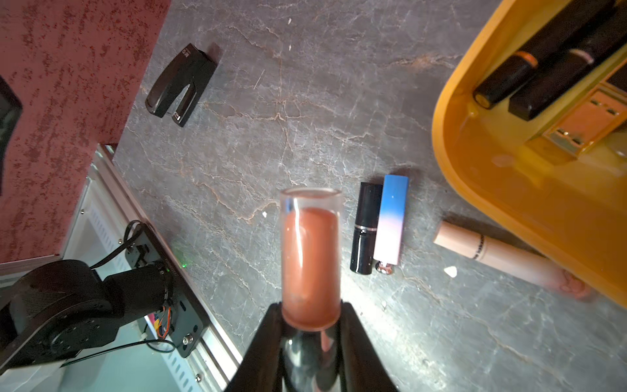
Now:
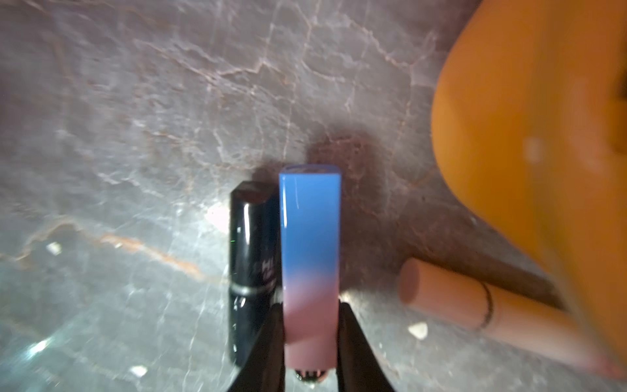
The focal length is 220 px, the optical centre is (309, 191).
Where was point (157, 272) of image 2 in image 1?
hidden
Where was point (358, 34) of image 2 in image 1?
[408, 120]
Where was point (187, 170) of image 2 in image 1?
[329, 178]
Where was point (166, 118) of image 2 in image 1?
[323, 157]
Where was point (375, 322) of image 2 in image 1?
[422, 263]
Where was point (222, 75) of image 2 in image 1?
[349, 139]
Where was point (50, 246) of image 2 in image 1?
[263, 213]
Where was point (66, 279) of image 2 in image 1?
[265, 230]
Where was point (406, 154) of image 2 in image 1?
[434, 169]
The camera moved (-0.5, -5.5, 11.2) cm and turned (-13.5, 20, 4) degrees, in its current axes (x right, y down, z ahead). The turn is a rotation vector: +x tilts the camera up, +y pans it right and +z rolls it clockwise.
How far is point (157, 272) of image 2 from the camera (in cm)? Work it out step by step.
Match in image 1: hidden, so can't triangulate
Depth by eye: about 11.4 cm
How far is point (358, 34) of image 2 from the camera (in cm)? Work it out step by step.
Match in image 1: (408, 120)
Lens distortion: small, but non-square pixels can throw off triangulation
Depth by eye: about 8.3 cm
